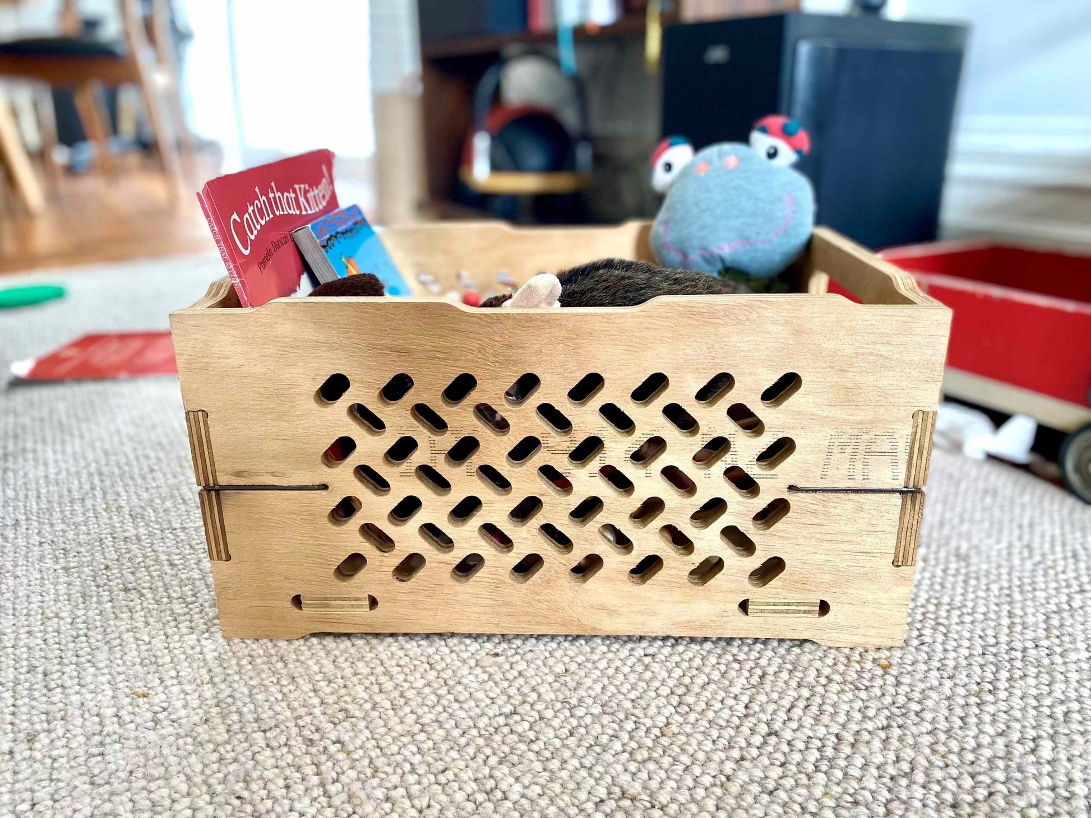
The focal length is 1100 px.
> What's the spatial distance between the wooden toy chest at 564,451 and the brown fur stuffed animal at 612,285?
It comes to 112 mm.
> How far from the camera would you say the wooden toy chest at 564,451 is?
Roughly 619 mm.
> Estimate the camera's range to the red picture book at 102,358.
Its depth is about 1128 mm.
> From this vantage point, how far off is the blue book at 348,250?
That's 763 mm.
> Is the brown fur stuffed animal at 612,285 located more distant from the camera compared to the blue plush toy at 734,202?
no
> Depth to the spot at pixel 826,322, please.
590 mm.
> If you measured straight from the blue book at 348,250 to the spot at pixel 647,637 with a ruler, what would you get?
Best guess: 333 mm.
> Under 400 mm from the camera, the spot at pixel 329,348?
no
